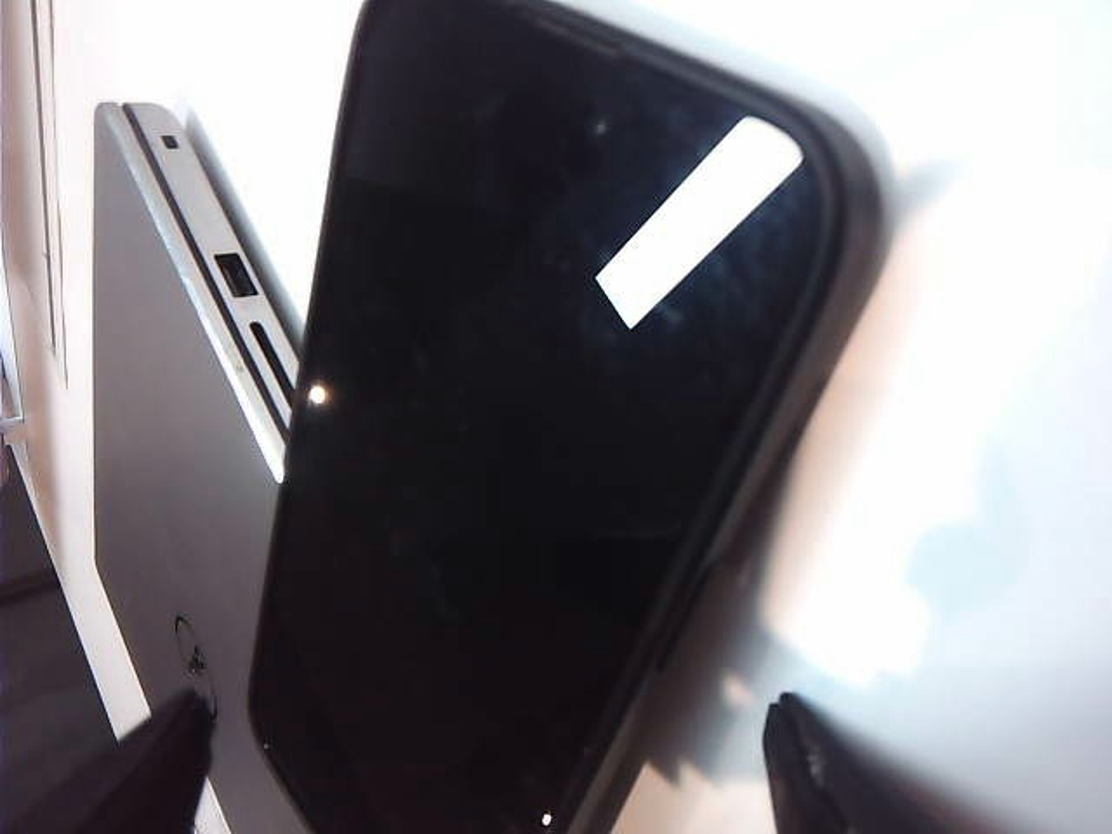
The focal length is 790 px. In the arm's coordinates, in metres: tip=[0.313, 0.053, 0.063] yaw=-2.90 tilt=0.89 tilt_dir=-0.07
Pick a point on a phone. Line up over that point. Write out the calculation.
Phone: pixel (600, 252)
Spot straight below the gripper: (569, 682)
Offset right in the image ≈ 0.001 m
Offset up in the image ≈ 0.055 m
Image right, in the arm's axes = (cos(yaw), sin(yaw)) = (cos(-2.90), sin(-2.90)) = (-0.971, -0.239)
Image up, in the arm's axes = (-sin(yaw), cos(yaw)) = (0.239, -0.971)
Move = offset right × image right + offset up × image up = 0.001 × (-0.971, -0.239) + 0.055 × (0.239, -0.971) = (0.012, -0.054) m
New position = tip + move = (0.313, 0.053) + (0.012, -0.054) = (0.325, -0.001) m
Distance to move = √(0.012² + (-0.054)²) = 0.055 m
Lined up already (within 0.02 m)? 0.055 ≥ 0.02, so no
